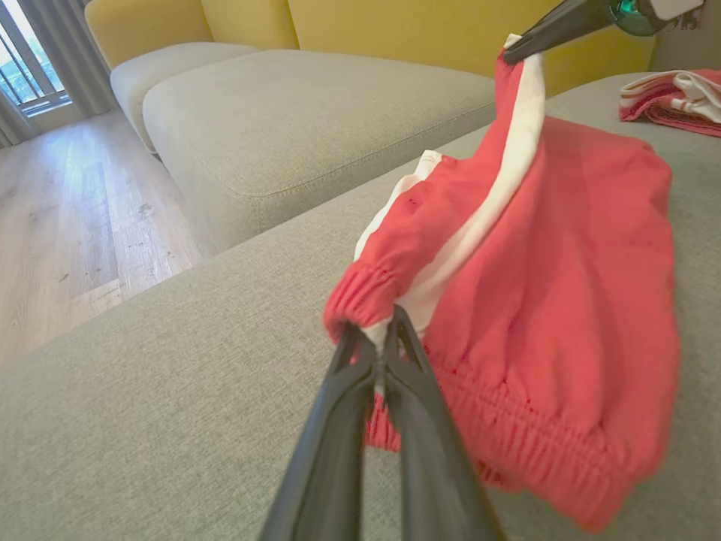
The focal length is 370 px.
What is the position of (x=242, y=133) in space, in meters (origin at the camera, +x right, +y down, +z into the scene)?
(-0.189, -0.221, 0.609)

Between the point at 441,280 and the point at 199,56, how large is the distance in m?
1.764

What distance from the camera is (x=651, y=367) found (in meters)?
0.125

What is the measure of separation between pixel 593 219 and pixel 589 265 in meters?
0.054

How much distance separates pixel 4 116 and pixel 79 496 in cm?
352.6

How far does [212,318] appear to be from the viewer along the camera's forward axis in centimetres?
24.2

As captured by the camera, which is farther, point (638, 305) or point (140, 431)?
point (140, 431)

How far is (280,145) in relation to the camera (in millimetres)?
541

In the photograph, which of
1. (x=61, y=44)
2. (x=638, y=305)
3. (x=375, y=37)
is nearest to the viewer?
(x=638, y=305)

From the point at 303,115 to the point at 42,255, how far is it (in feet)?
3.726

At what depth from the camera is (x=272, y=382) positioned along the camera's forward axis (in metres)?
0.188

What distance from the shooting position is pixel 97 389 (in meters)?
0.216

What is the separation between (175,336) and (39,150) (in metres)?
2.927

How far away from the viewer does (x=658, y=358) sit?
0.128 meters

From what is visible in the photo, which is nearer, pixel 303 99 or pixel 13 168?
pixel 303 99

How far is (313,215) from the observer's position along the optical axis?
345mm

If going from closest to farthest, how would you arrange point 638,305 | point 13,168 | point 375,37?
1. point 638,305
2. point 375,37
3. point 13,168

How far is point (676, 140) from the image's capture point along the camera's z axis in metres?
0.306

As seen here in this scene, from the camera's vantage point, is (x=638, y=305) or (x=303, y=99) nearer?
(x=638, y=305)

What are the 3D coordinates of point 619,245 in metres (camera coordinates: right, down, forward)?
(0.133, -0.013, 0.182)

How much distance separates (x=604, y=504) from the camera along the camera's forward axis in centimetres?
9.3

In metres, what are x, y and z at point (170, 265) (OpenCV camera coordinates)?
(-0.516, -0.013, 1.017)

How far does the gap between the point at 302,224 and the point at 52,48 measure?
3385 millimetres
